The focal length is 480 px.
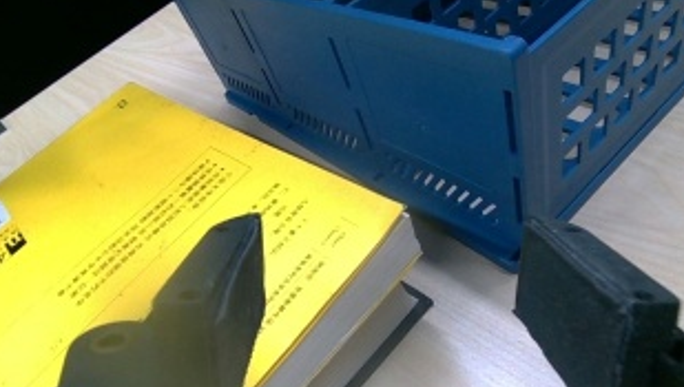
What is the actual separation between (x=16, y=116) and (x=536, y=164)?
0.51 metres

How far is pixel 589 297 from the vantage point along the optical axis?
0.07 meters

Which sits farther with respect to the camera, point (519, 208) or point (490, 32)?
point (490, 32)

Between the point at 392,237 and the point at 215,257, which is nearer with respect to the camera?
the point at 215,257

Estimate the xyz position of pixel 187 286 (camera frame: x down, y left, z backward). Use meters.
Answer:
(0.014, 0.024, -0.074)

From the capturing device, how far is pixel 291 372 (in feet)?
0.44

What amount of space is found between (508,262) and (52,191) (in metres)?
0.22

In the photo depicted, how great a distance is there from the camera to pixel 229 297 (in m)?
0.08

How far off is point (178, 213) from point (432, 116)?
0.11m

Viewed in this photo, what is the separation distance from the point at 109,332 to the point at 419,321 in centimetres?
13.9

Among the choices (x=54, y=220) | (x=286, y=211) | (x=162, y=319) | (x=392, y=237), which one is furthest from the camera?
(x=54, y=220)

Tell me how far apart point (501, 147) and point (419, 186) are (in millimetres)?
65

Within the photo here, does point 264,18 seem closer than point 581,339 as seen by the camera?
No

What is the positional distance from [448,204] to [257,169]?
8.2 cm

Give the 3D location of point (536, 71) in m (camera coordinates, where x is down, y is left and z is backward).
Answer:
(-0.034, -0.055, -0.137)

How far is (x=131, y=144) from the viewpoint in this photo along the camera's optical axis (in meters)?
0.24

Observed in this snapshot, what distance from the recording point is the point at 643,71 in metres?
0.19

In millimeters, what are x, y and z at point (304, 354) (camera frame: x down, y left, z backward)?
(47, 11, -137)

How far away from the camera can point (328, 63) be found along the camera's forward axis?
8.15 inches

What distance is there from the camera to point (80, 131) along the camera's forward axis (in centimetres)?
27.0

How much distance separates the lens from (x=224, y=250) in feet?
0.28

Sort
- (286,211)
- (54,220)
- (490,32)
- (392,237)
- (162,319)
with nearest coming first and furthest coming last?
1. (162,319)
2. (392,237)
3. (286,211)
4. (54,220)
5. (490,32)

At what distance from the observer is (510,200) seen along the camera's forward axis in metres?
0.17
